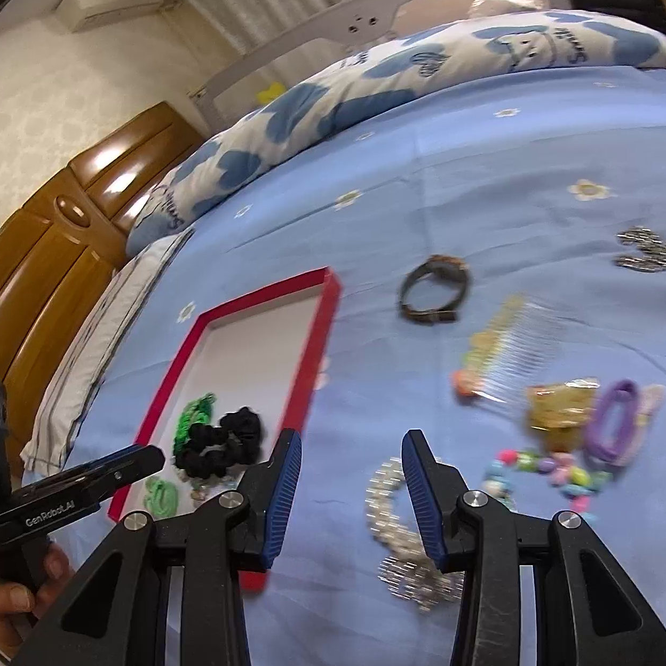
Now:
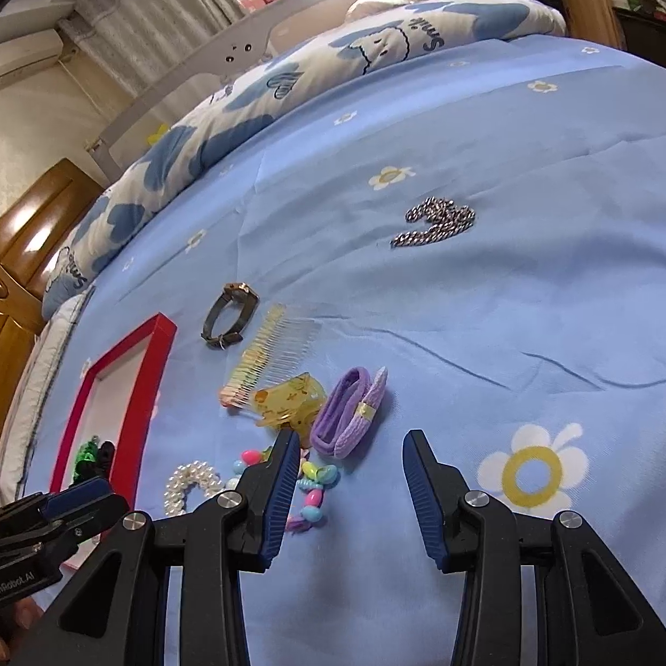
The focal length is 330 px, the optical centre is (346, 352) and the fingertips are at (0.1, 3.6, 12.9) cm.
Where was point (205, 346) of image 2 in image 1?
[400, 317]
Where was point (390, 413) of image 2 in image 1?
[650, 429]
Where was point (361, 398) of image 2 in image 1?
[638, 411]
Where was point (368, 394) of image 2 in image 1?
[646, 408]
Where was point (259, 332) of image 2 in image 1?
[493, 318]
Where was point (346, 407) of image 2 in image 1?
[625, 418]
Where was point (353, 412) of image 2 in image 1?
[633, 424]
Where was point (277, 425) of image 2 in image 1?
[557, 426]
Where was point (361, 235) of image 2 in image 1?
[581, 243]
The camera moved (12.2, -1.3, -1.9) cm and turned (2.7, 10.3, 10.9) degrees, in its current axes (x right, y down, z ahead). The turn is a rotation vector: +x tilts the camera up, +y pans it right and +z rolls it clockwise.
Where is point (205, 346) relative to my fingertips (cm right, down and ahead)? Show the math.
In image 1: (400, 317)
Lens distortion: too large to triangulate
Estimated depth ~ 28.6 cm
Right of the camera ~ -13.1 cm
Down from the camera ~ -0.6 cm
Offset = (right, down, depth) - fingertips = (-13.1, -0.6, 28.6) - (0.1, 3.6, 12.9) = (-13.2, -4.2, 15.7) cm
Would the fingertips close on that exact spot? no
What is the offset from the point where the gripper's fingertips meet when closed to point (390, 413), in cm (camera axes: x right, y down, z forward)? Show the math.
In image 1: (650, 429)
Lens distortion: too large to triangulate
Estimated depth ~ 16.1 cm
Right of the camera = (x - centre x) * depth / focal length = (390 - 346) * 16.1 / 330 = 2.1 cm
Down from the camera = (y - centre y) * depth / focal length = (413 - 352) * 16.1 / 330 = 3.0 cm
Offset = (right, down, depth) - fingertips = (2.1, 3.0, 16.1) - (0.1, 3.6, 12.9) = (2.0, -0.6, 3.2) cm
Would the fingertips close on that exact spot? no
